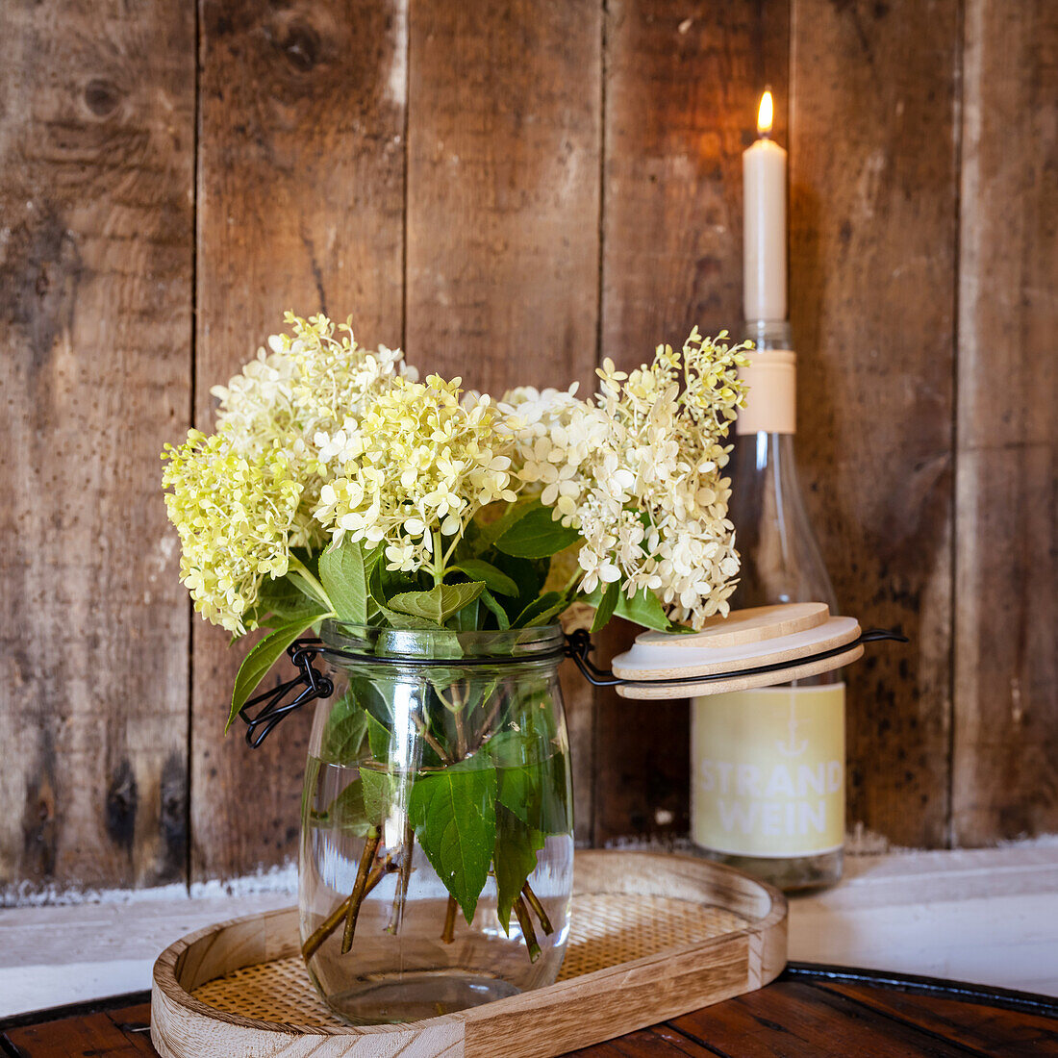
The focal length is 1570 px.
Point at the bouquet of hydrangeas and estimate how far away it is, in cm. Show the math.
Location: (455, 503)
Edge pixels: (171, 511), (726, 494)
Apparent size = sqrt((726 - 171)**2 + (511 - 494)**2) = 555 px
Real size ~ 24.7 cm
Distance from the camera = focal length * real size / apparent size = 1570 * 24.7 / 555 = 69.9 cm
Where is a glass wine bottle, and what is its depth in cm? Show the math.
Location: (789, 722)
Edge pixels: (771, 320), (775, 884)
Apparent size = sqrt((775 - 771)**2 + (884 - 320)**2) = 564 px
Real size ~ 32.1 cm
Distance from the camera = focal length * real size / apparent size = 1570 * 32.1 / 564 = 89.4 cm
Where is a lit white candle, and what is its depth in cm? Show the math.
Location: (765, 222)
Edge pixels: (765, 93), (765, 317)
Apparent size = 317 - 93 = 224 px
Real size ~ 13.1 cm
Distance from the camera = focal length * real size / apparent size = 1570 * 13.1 / 224 = 91.8 cm
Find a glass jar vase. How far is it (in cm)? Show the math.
Location: (435, 822)
Edge pixels: (415, 1019), (454, 632)
Apparent size = sqrt((454 - 415)**2 + (1019 - 632)**2) = 389 px
Real size ~ 17.4 cm
Distance from the camera = focal length * real size / apparent size = 1570 * 17.4 / 389 = 70.2 cm
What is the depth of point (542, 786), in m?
0.710
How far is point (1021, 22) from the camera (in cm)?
100.4
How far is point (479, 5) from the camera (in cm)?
92.2
